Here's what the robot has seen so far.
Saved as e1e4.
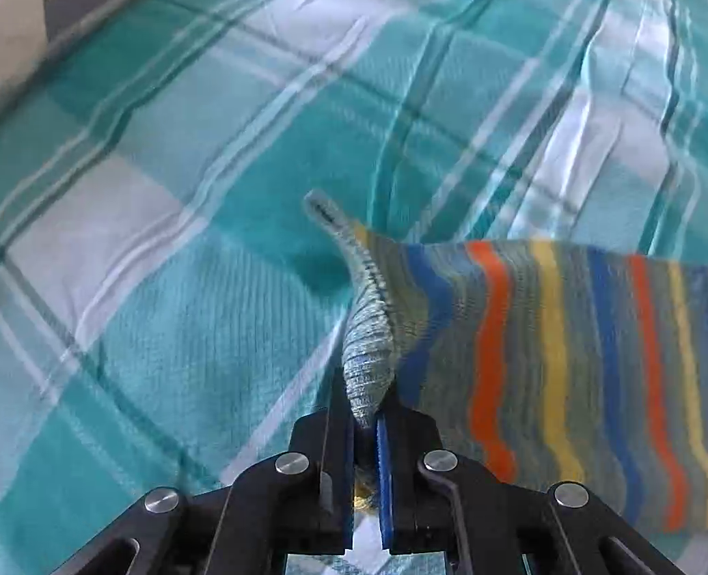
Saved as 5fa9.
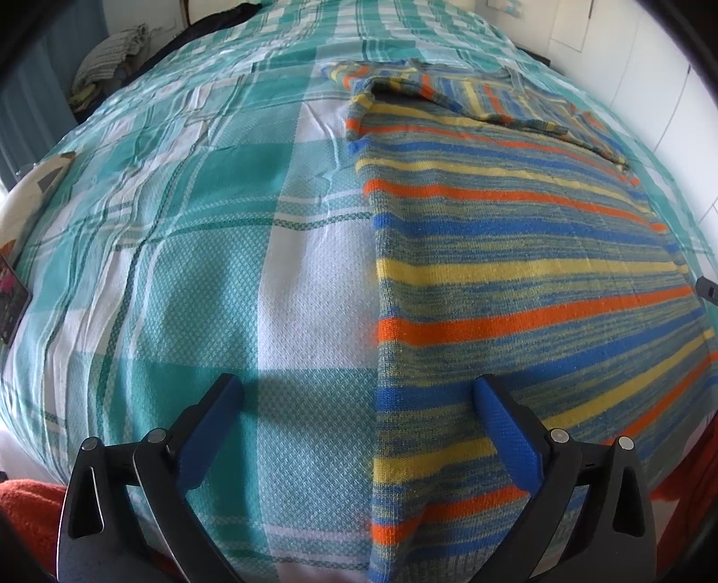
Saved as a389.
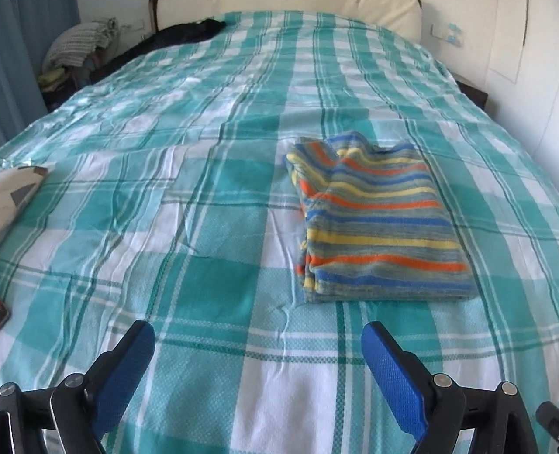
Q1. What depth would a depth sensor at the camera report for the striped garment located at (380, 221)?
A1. Approx. 26.9 cm.

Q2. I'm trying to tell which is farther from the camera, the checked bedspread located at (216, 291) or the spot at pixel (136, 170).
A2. The spot at pixel (136, 170).

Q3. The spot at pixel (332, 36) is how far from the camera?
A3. Approx. 105.6 cm.

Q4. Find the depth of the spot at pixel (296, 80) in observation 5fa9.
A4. Approx. 24.8 cm.

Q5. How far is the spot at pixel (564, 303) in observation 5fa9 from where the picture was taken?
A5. Approx. 11.1 cm.

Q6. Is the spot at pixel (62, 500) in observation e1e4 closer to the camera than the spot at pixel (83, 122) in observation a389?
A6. Yep.

